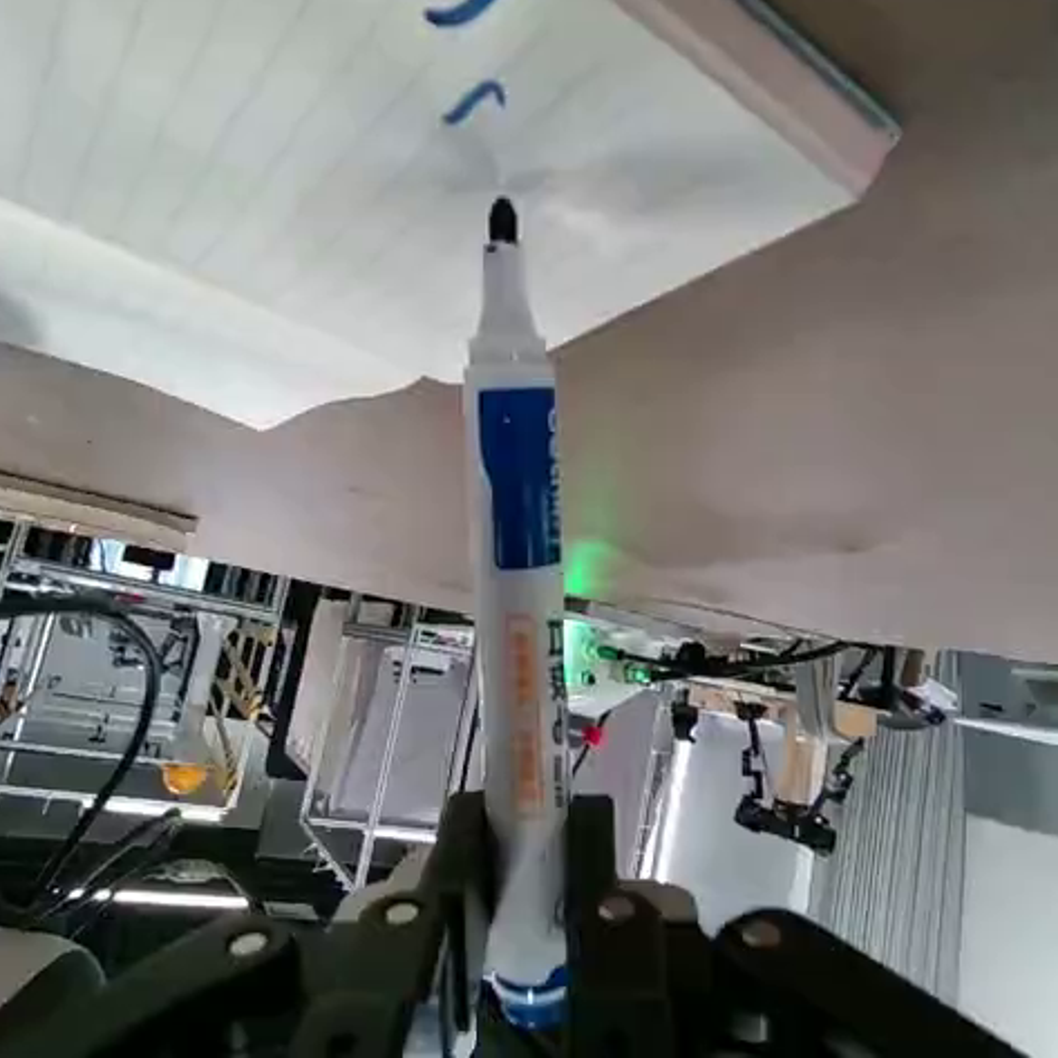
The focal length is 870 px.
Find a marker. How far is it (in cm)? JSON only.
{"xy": [508, 385], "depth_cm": 12.6}
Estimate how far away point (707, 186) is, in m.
0.129
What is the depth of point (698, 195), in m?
0.131
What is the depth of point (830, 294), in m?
0.175
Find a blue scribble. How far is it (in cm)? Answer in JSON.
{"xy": [444, 16], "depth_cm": 10.4}
